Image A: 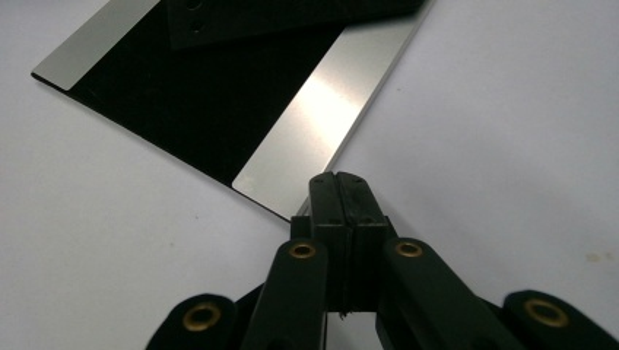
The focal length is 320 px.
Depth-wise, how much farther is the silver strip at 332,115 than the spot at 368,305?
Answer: Roughly 2.5 inches.
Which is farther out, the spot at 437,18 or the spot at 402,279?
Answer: the spot at 437,18
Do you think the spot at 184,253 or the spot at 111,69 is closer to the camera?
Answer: The spot at 184,253 sits closer.
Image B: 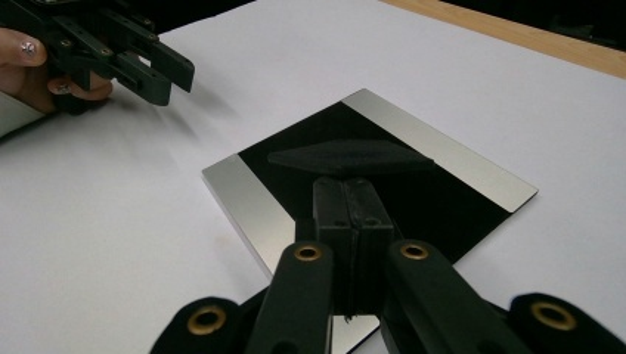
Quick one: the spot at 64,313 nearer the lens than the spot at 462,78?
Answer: yes
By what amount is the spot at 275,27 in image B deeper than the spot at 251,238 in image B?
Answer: About 7.7 inches.
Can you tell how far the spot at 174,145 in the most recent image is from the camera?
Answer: 10.1 inches or so.
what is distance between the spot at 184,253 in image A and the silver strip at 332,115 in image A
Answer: It comes to 3.2 inches.
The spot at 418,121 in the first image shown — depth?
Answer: Somewhere near 5.4 inches.
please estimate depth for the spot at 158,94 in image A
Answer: Looks like 5.9 inches.
